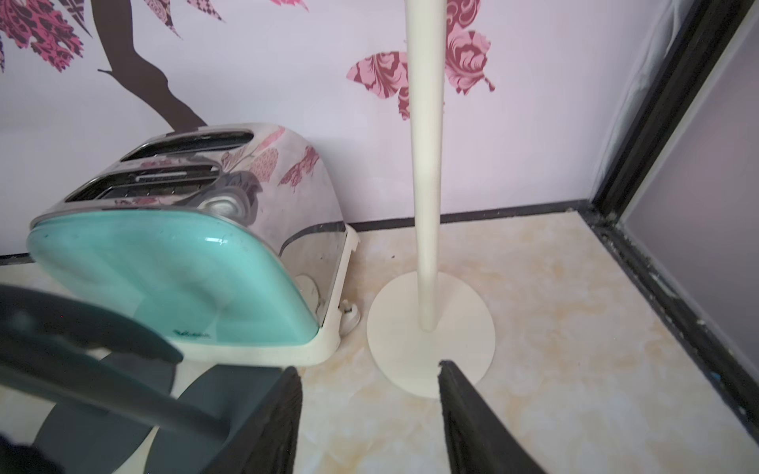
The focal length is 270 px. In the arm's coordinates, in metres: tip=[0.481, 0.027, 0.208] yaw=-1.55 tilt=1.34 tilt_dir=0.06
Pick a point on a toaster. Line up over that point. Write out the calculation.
Toaster: at (185, 266)
Spot straight below the gripper: below the picture
Offset right in the picture ≈ -0.149 m
Offset up in the picture ≈ 0.095 m
Picture right, in the arm's axes = (cos(yaw), sin(yaw)) = (cos(-1.55), sin(-1.55)) = (0.021, -1.000)
Picture up, in the arm's axes = (-sin(yaw), cos(yaw)) = (1.000, 0.021)
Move = offset right × picture right + offset up × picture up = -0.149 × (0.021, -1.000) + 0.095 × (1.000, 0.021) = (0.092, 0.151) m
Target = tip + move = (0.481, 0.027) + (0.092, 0.151) = (0.573, 0.178) m
Length of the move = √(0.092² + 0.151²) = 0.177 m
Lined up before the move (within 0.02 m)? 0.177 ≥ 0.02, so no
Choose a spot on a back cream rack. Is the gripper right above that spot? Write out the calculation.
Back cream rack: at (427, 164)
Spot straight below the gripper: below the picture
Offset right in the picture ≈ 0.036 m
Offset up in the picture ≈ 0.114 m
Picture right, in the arm's axes = (cos(yaw), sin(yaw)) = (cos(-1.55), sin(-1.55)) = (0.021, -1.000)
Picture up, in the arm's axes = (-sin(yaw), cos(yaw)) = (1.000, 0.021)
Move = offset right × picture right + offset up × picture up = 0.036 × (0.021, -1.000) + 0.114 × (1.000, 0.021) = (0.115, -0.034) m
Target = tip + move = (0.481, 0.027) + (0.115, -0.034) = (0.596, -0.007) m
Length of the move = √(0.115² + (-0.034)²) = 0.120 m
Lined up (within 0.02 m)? 0.120 ≥ 0.02, so no
